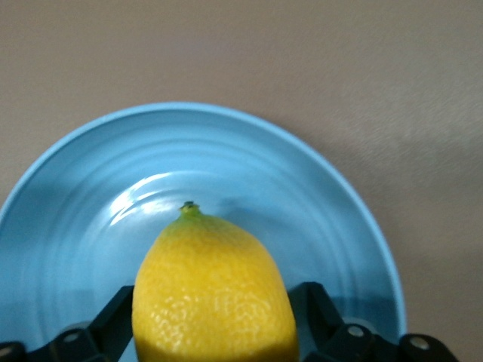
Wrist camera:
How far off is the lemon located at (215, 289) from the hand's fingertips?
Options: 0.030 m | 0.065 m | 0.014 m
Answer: 0.065 m
